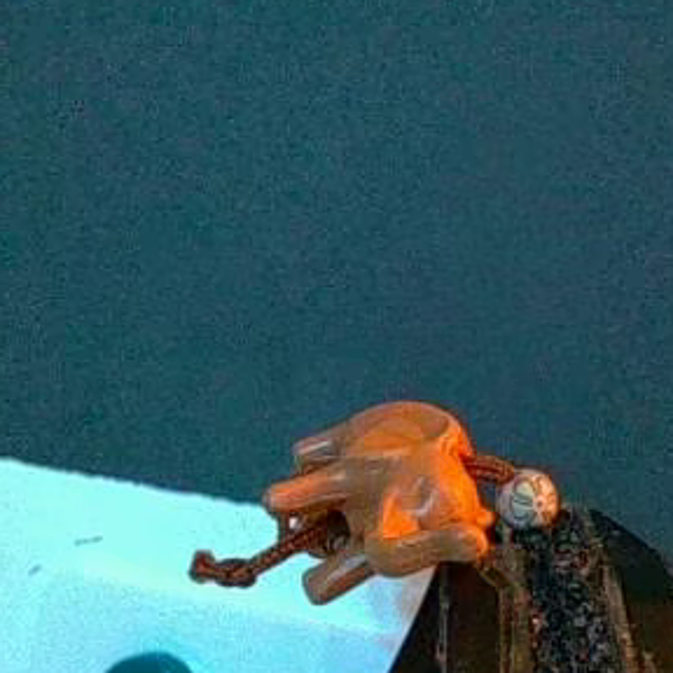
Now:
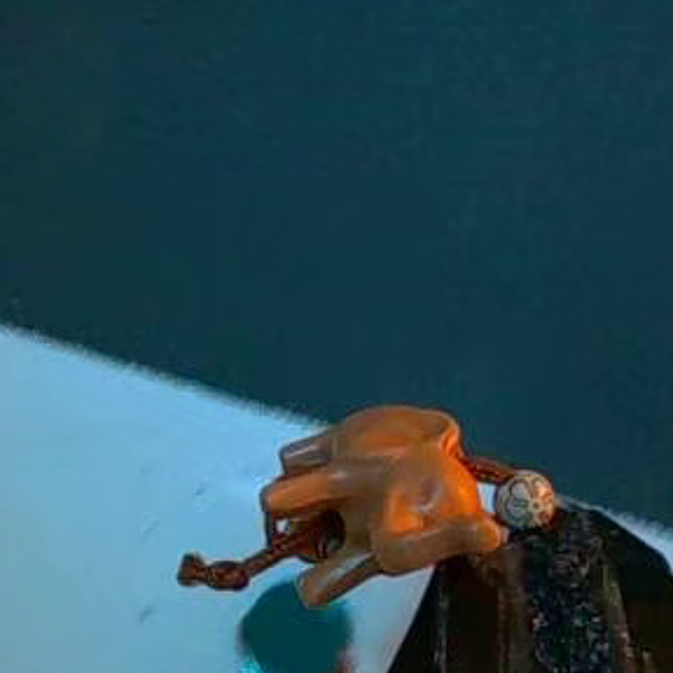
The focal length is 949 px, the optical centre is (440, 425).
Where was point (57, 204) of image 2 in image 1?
out of view
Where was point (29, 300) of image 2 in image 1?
out of view
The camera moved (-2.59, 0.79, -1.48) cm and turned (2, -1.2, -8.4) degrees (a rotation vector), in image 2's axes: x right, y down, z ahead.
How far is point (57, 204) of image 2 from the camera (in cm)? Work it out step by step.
Match in image 1: out of view, so can't triangulate
Depth by eye ≈ 20.1 cm
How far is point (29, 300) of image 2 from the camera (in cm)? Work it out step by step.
Match in image 1: out of view, so can't triangulate
Depth by eye ≈ 19.9 cm
